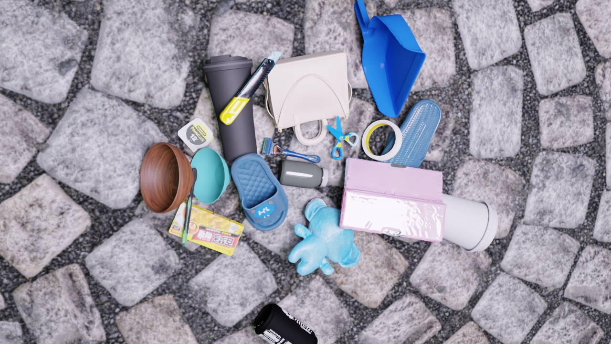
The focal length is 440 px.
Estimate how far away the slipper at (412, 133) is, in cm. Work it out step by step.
Edges: (426, 99), (400, 164)
True size across the view ≈ 16.7 cm
Apparent size = sqrt((426 - 400)^2 + (164 - 99)^2) = 70 px
Depth = focal length * true size / apparent size = 440 * 16.7 / 70 = 105.0 cm
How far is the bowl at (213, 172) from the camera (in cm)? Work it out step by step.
Edges: (208, 147), (208, 204)
True size across the view ≈ 12.4 cm
Apparent size = 204 - 147 = 57 px
Depth = focal length * true size / apparent size = 440 * 12.4 / 57 = 95.7 cm
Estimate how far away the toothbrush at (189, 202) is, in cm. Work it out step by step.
Edges: (195, 168), (183, 244)
True size across the view ≈ 17.1 cm
Apparent size = sqrt((195 - 183)^2 + (244 - 168)^2) = 77 px
Depth = focal length * true size / apparent size = 440 * 17.1 / 77 = 97.7 cm
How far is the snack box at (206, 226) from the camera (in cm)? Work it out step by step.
Edges: (174, 216), (238, 240)
True size across the view ≈ 15.5 cm
Apparent size = sqrt((238 - 174)^2 + (240 - 216)^2) = 68 px
Depth = focal length * true size / apparent size = 440 * 15.5 / 68 = 100.3 cm
